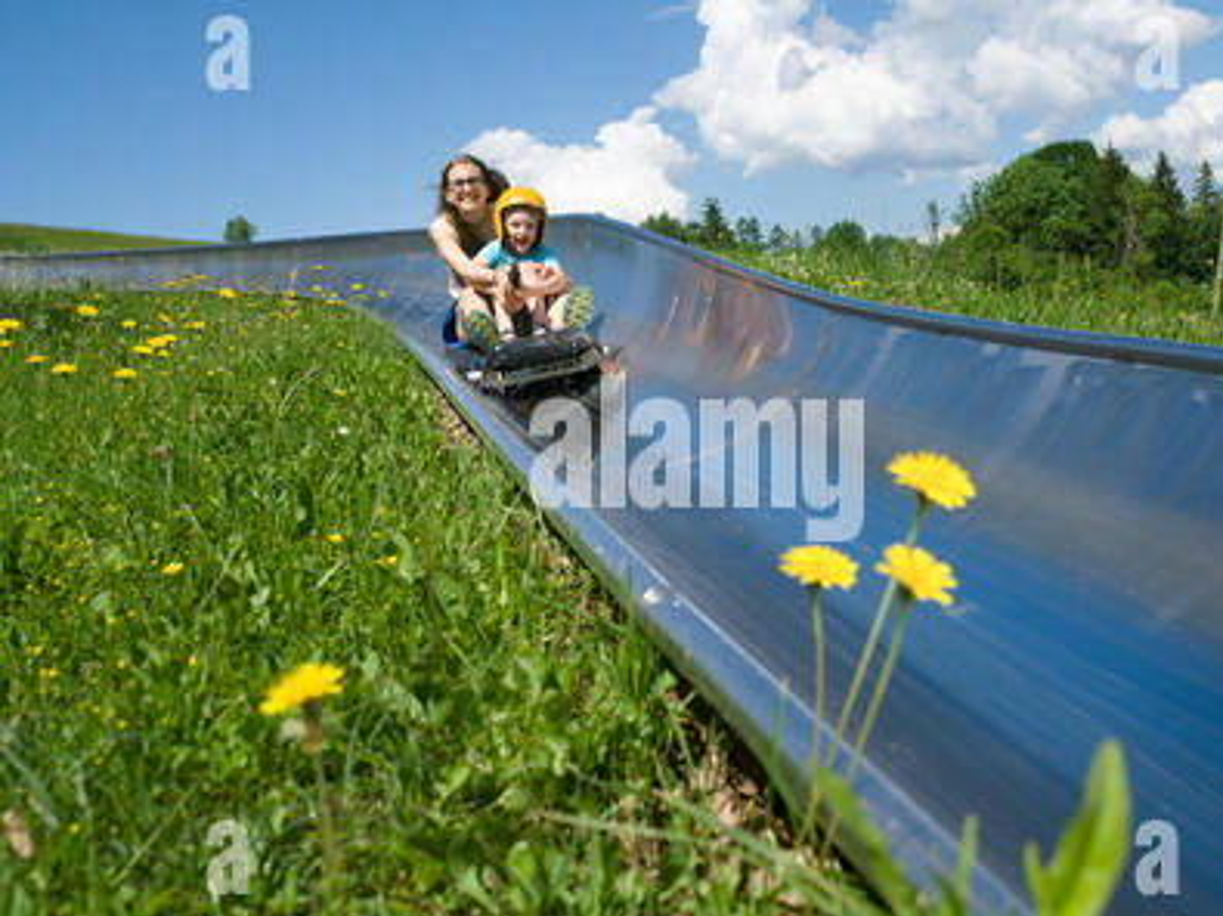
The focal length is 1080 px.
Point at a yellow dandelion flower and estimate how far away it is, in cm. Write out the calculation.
Pixel: (933, 478)
Opposite edges: (893, 462), (976, 493)
Span in the image = √((976 - 893)² + (493 - 462)²) = 89 px
Real span ≈ 3.9 cm
Depth = focal length × real span / span in the image = 1080 × 3.9 / 89 = 47.3 cm
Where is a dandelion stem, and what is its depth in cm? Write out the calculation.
Pixel: (871, 642)
Opposite edges: (828, 762), (924, 499)
Span in the image = √((924 - 828)² + (762 - 499)²) = 280 px
Real span ≈ 12.3 cm
Depth = focal length × real span / span in the image = 1080 × 12.3 / 280 = 47.4 cm
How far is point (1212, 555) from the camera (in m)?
0.696
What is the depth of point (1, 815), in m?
0.550
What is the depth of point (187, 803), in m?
0.570
